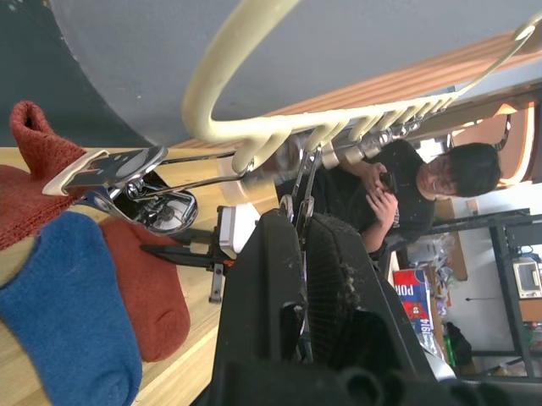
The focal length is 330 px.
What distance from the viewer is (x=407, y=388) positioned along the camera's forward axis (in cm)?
5.2

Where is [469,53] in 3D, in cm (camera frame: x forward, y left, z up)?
(41.3, -25.2, 18.7)

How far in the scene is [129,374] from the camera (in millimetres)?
303

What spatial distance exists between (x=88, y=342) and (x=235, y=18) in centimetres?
30.7

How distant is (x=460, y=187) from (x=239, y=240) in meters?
0.86

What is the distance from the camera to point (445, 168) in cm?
95.8

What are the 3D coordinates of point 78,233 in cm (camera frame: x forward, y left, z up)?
(30.3, 17.6, -2.8)

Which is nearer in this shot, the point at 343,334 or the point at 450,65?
the point at 343,334

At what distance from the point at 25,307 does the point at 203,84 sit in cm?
27.5

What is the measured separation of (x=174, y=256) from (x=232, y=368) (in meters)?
0.34

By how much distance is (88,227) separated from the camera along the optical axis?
0.31 metres

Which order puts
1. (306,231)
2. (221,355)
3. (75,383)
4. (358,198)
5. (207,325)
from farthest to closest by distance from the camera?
1. (358,198)
2. (207,325)
3. (75,383)
4. (306,231)
5. (221,355)

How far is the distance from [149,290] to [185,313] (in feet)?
0.18

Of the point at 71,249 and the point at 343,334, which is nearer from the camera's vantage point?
the point at 343,334

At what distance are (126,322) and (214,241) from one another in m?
0.11

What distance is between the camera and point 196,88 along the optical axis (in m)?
0.07

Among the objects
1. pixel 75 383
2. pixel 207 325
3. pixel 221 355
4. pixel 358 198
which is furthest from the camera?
pixel 358 198

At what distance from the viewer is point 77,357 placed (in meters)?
0.27

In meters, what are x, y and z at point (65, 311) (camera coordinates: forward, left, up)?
(0.275, 0.170, -0.092)

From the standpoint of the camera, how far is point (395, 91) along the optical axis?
47.1 cm

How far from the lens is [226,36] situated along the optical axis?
0.06 metres

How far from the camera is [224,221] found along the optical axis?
0.32 metres
